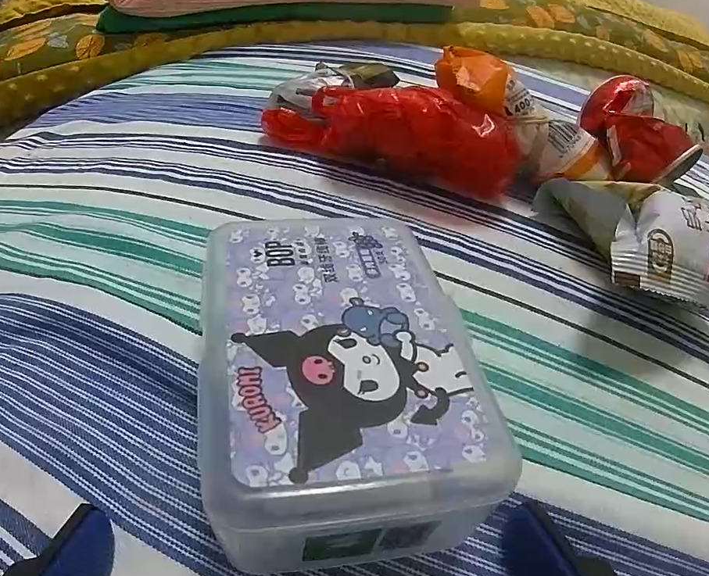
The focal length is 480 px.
From this vantage point, how far off is the spot at x=66, y=199 (millimeters)? Number only. 205
How long would a straight line from the spot at x=236, y=259 to the spot at x=298, y=97 be (millimeters)? Number only. 144
What is the depth value of the spot at x=231, y=144 (millimeters)? Number only. 242
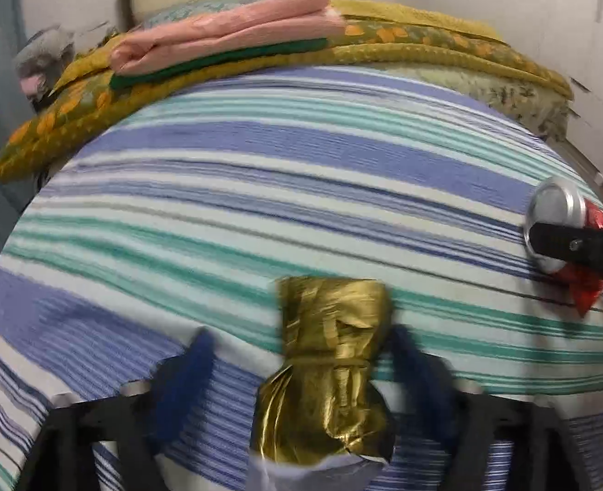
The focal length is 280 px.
From this vantage point, how far off is the spot at x=466, y=272 (millimeters)? Number only. 141
How long would a straight line from the spot at x=414, y=388 to the spot at x=431, y=60 be (millimeters)? Number only. 625
What is the depth value of the spot at x=141, y=360 (millimeters)? Number only. 112
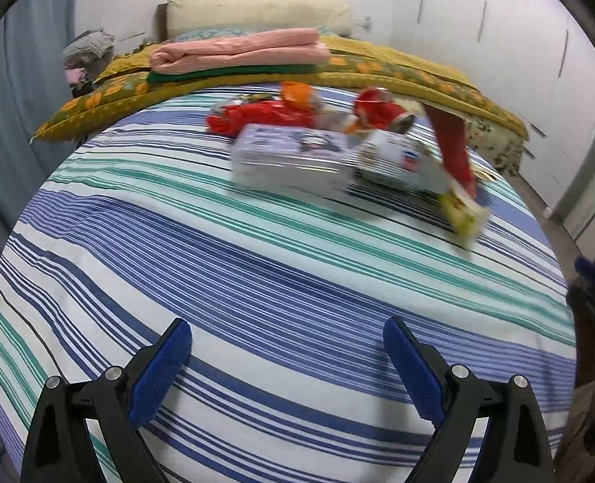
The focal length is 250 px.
From this vantage point, how far off is the spot at x=333, y=210 (millimeters)? Number only. 181
How long would a straight line from the spot at x=333, y=210 to the spot at x=351, y=331 be (millimeters)? Number only. 91
What is the depth value of the spot at x=215, y=164 (millimeters)? Number only. 210
